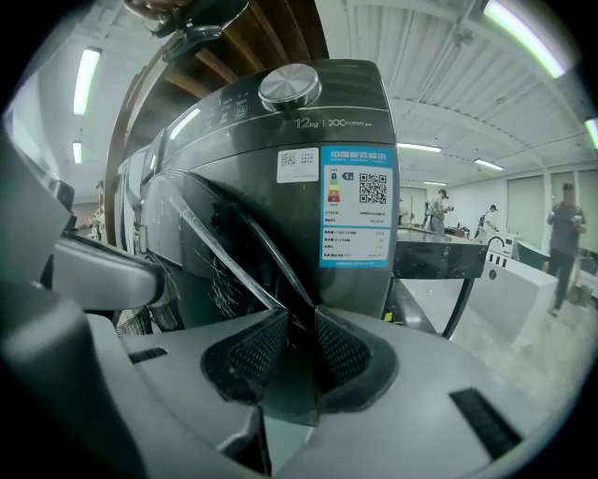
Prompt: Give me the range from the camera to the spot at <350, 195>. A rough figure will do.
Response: The camera is 12 cm from the spot at <350, 195>.

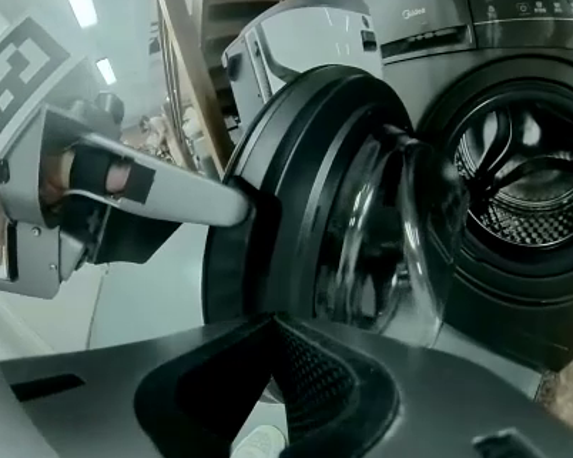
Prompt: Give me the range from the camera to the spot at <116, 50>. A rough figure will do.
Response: The camera is 197 cm from the spot at <116, 50>.

